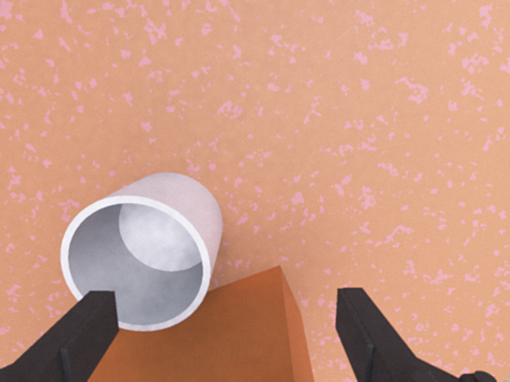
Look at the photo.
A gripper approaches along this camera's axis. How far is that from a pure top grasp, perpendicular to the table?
Approx. 15°

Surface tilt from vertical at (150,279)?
Approx. 1°

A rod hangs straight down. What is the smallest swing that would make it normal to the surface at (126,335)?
Approx. 90°

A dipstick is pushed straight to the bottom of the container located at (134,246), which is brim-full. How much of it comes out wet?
Approx. 55 mm

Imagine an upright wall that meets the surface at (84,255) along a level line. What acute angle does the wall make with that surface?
Approx. 0°

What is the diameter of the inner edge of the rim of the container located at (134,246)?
Approx. 69 mm

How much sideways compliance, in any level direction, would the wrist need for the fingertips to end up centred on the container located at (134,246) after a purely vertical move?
Approx. 50 mm

